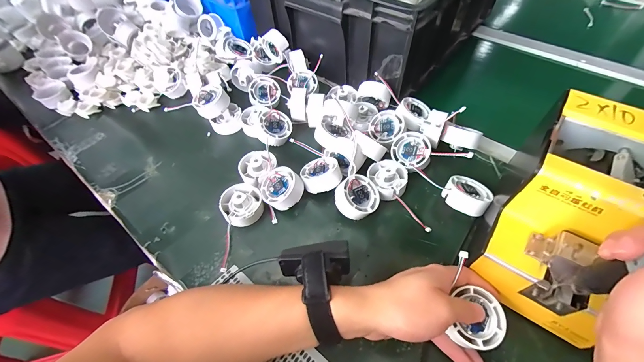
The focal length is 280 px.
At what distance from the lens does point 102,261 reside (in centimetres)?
73.0

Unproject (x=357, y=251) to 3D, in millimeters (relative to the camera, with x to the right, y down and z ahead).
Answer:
(43, 85, 341)

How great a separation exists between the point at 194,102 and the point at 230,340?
36.6cm

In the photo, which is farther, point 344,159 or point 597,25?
point 597,25

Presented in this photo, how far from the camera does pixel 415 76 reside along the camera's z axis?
1.641ft

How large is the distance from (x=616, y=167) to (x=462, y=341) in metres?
0.205

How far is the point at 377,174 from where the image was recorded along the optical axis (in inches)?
15.72

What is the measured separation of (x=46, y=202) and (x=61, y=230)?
8.4 centimetres

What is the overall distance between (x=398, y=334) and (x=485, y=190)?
226 mm

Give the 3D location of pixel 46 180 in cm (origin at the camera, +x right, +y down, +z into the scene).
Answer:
(-68.1, 0.0, 69.9)

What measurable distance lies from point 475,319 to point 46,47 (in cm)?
101.0

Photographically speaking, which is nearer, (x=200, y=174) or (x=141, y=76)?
(x=200, y=174)

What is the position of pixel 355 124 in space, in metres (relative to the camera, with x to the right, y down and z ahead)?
(0.053, -0.089, 0.448)

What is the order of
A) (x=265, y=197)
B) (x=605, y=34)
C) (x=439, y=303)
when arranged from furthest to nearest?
(x=605, y=34)
(x=265, y=197)
(x=439, y=303)

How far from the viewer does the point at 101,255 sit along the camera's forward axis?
72.6 centimetres

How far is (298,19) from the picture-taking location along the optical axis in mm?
506

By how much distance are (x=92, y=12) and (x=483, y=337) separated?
94.3cm

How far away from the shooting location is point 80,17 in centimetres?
67.3

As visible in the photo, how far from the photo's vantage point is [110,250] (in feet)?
2.429

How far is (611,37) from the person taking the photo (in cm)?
81.2

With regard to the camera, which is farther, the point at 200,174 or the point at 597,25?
the point at 597,25

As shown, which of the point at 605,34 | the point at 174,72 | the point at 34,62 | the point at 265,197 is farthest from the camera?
the point at 605,34

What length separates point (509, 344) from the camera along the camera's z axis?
0.930 feet
